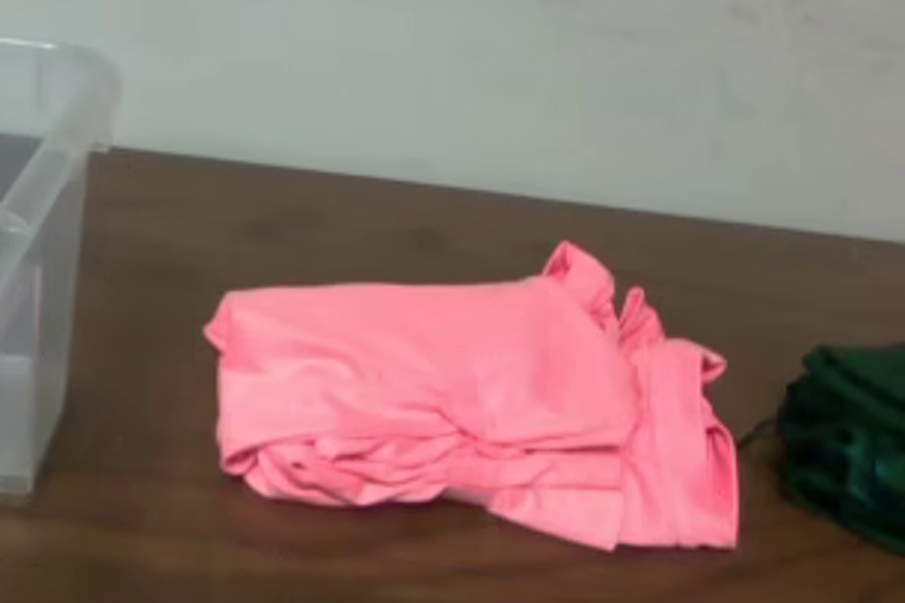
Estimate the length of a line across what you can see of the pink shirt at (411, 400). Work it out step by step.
Real span ≈ 18.9 cm
Edge pixels: (216, 405), (703, 393)
Apparent span = √((703 − 216)² + (405 − 393)²) = 487 px
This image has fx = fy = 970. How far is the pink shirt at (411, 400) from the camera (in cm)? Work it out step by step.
Distance = focal length × real span ÷ apparent span = 970 × 18.9 ÷ 487 = 37.6 cm
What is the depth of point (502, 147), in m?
0.611
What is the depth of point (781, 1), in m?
0.567
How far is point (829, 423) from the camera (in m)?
0.391
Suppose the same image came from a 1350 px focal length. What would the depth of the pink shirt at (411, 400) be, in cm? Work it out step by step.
Distance = focal length × real span ÷ apparent span = 1350 × 18.9 ÷ 487 = 52.4 cm
